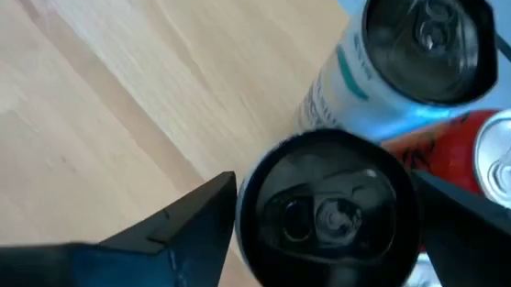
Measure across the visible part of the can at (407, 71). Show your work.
Actual span ≈ 4.8 cm
Edge pixels: (343, 33), (462, 104)
Span in pixels = √((462 − 343)² + (104 − 33)²) = 139 px
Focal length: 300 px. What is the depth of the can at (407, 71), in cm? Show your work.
Distance from the camera = focal length × actual span / span in pixels = 300 × 4.8 / 139 = 10.4 cm
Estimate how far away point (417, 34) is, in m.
0.10
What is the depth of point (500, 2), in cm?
143.9
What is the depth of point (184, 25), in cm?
25.0
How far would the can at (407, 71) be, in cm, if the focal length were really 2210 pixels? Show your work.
Distance from the camera = focal length × actual span / span in pixels = 2210 × 4.8 / 139 = 76.3 cm
